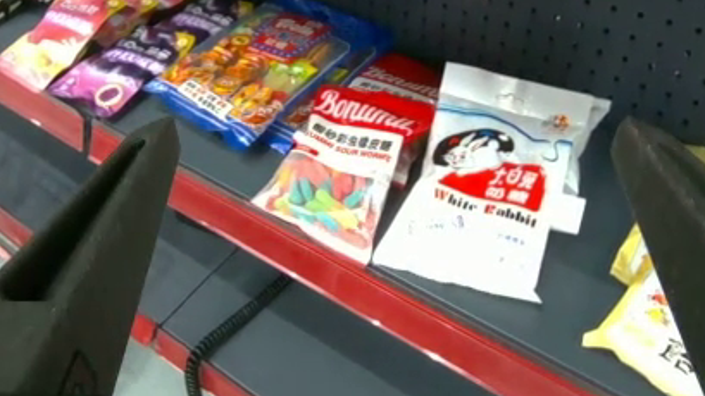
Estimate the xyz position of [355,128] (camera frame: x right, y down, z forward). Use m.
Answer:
(0.005, -0.067, 0.546)

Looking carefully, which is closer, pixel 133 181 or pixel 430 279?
pixel 133 181

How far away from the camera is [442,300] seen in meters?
0.47

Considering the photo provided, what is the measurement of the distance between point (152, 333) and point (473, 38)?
26.64 inches

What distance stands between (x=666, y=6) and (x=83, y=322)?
0.56 metres

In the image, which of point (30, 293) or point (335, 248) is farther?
point (335, 248)

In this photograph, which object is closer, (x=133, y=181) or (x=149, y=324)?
(x=133, y=181)

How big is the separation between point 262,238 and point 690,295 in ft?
1.52

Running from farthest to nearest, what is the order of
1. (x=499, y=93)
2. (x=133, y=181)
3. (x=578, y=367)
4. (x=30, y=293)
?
(x=499, y=93)
(x=578, y=367)
(x=133, y=181)
(x=30, y=293)

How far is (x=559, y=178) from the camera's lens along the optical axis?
495 mm

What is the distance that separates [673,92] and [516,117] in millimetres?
159

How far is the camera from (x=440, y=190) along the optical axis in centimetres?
50.1

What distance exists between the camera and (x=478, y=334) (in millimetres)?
458

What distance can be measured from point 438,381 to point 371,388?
0.10 meters

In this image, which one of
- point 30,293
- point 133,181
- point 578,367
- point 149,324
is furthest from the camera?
point 149,324

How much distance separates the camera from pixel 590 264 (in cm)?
48.8

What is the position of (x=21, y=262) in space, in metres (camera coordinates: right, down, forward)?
(-0.048, 0.009, 0.083)

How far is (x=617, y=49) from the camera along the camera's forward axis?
21.59 inches

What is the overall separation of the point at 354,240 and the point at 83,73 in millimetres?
406

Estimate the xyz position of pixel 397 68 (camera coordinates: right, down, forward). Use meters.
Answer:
(0.055, -0.154, 0.663)

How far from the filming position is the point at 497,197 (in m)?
0.49

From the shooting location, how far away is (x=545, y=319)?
457 mm

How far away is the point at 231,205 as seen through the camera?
547 millimetres
